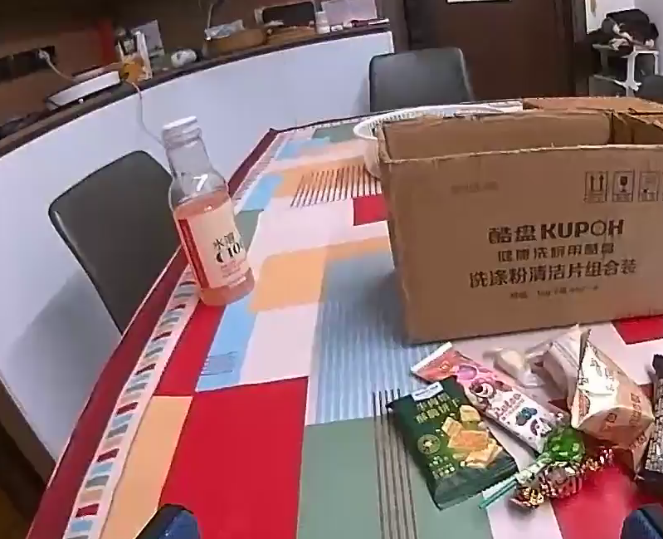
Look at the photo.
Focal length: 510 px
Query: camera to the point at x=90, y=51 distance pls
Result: about 80.1 inches
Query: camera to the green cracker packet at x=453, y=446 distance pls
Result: about 11.2 inches
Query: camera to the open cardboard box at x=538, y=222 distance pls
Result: about 13.3 inches
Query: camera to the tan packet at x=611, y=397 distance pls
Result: about 9.8 inches
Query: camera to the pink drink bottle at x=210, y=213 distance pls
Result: about 19.6 inches
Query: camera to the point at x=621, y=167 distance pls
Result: about 12.2 inches
